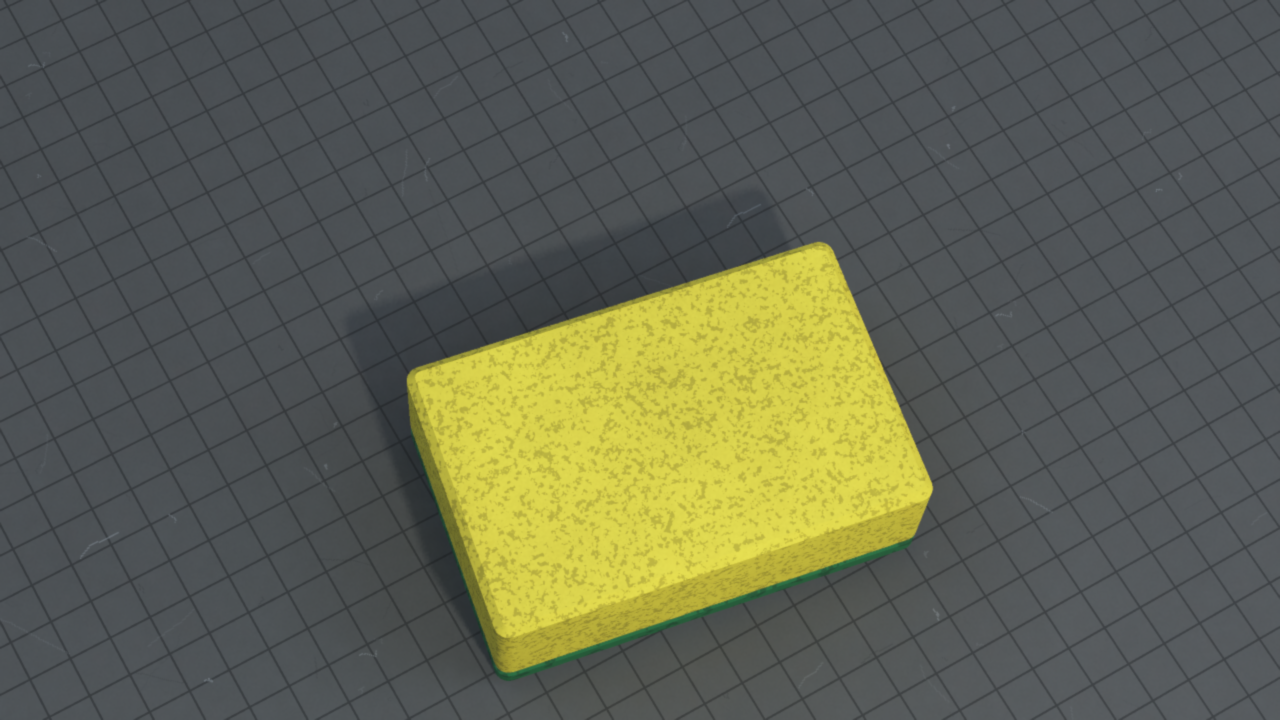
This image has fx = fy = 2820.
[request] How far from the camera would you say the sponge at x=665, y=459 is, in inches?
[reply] 25.7 inches
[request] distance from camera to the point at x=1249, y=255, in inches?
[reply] 28.4 inches
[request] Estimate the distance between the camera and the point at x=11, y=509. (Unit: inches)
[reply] 26.8 inches
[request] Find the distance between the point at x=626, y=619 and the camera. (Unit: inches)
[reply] 25.8 inches
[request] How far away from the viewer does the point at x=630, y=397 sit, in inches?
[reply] 25.9 inches
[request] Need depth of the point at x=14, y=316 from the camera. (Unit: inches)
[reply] 27.6 inches
